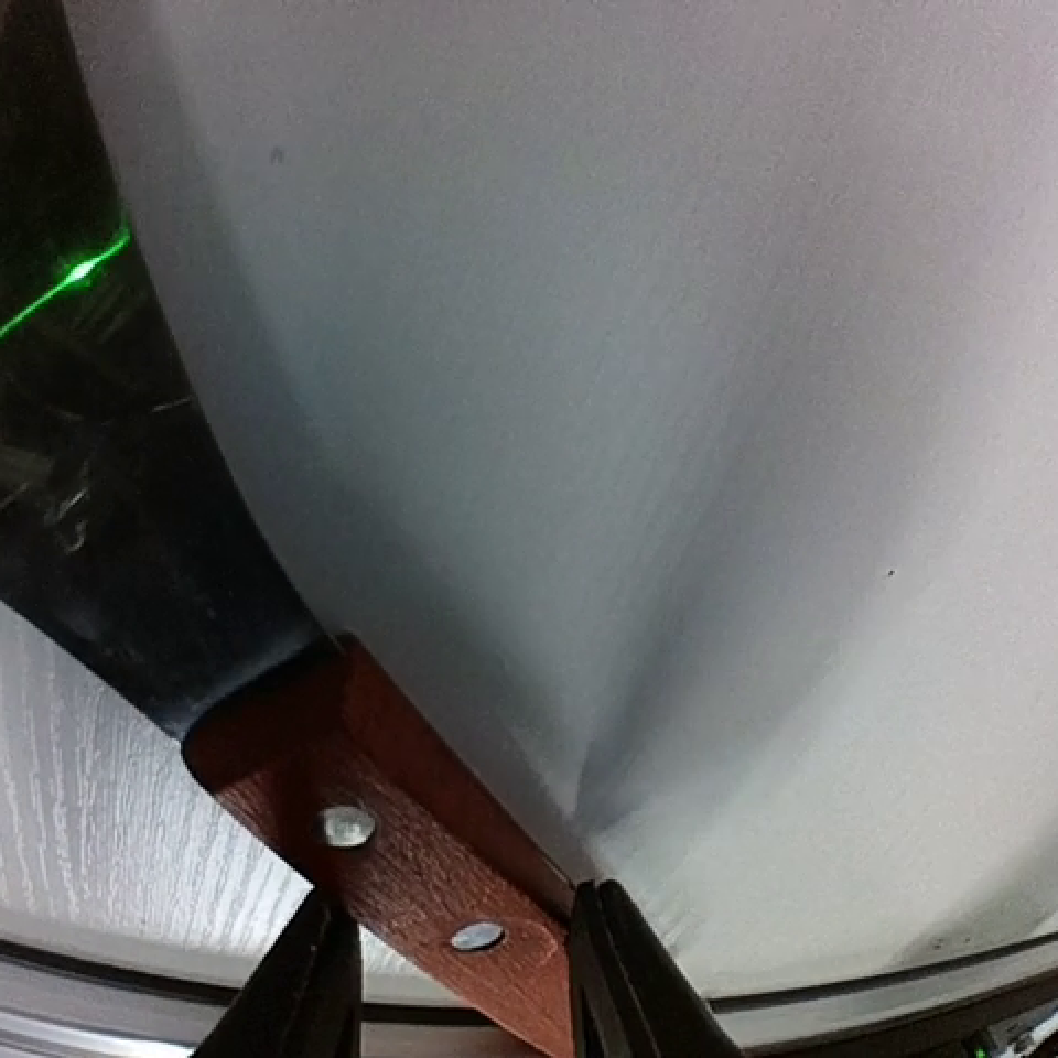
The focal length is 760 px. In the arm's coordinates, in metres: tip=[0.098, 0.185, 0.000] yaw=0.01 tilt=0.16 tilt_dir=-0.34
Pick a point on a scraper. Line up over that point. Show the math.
Scraper: pixel (413, 847)
Going straight down, the gripper lands at: (490, 910)
Error right in the picture ≈ -0.010 m
Error up in the picture ≈ 0.023 m
Picture right, in the arm's axes = (cos(yaw), sin(yaw)) = (cos(0.01), sin(0.01)) = (1.000, 0.010)
Picture up, in the arm's axes = (-sin(yaw), cos(yaw)) = (-0.010, 1.000)
Move = error right × picture right + error up × picture up = -0.010 × (1.000, 0.010) + 0.023 × (-0.010, 1.000) = (-0.010, 0.023) m
New position = tip + move = (0.098, 0.185) + (-0.010, 0.023) = (0.088, 0.208) m
Distance to move = √((-0.010)² + 0.023²) = 0.025 m
Lined up before moving (within 0.02 m)? 0.025 ≥ 0.02, so no
